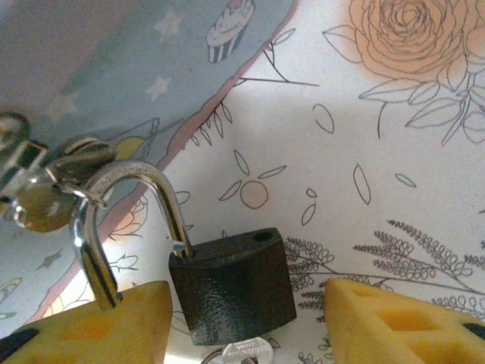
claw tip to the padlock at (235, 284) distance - 13 millimetres
